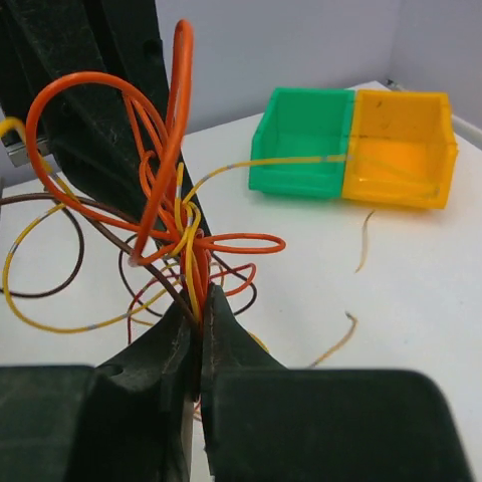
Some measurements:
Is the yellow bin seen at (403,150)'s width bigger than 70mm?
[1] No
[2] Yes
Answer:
[2]
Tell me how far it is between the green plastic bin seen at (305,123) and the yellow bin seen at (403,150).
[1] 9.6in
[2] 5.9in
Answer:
[2]
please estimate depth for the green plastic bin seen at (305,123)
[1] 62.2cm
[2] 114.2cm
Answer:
[1]
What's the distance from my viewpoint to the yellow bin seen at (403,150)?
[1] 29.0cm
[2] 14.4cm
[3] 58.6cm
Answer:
[3]
